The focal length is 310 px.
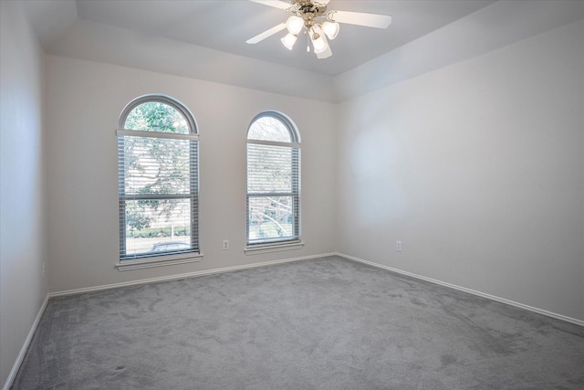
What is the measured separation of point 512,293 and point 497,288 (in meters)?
0.13

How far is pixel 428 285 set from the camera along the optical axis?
3.57 m

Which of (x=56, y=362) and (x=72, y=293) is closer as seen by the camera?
(x=56, y=362)

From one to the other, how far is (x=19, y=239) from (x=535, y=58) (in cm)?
438

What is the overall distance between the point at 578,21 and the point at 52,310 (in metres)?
5.15

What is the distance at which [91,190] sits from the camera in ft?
11.1

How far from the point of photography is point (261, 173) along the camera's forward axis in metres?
4.57

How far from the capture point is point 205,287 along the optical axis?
3512mm

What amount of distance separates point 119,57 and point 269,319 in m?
3.16

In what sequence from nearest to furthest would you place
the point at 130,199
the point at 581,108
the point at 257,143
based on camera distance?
the point at 581,108 → the point at 130,199 → the point at 257,143

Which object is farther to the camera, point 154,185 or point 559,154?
point 154,185

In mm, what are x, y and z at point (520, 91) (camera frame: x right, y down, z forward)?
(2134, -962, 2908)

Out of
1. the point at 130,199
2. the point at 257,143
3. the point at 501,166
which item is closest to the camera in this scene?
the point at 501,166

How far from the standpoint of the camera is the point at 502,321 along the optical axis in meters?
2.59

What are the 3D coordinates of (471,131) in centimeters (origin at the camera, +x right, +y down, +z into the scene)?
(190, -68, 329)

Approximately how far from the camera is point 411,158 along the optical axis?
12.9 ft

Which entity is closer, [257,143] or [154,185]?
[154,185]

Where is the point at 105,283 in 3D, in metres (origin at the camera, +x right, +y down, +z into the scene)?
(-2.07, 0.98, 3.45)

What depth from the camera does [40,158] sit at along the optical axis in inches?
114

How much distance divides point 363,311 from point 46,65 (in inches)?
155

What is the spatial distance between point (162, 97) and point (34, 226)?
1993mm

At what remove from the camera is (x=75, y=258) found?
3.31m

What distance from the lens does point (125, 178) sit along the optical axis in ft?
11.9
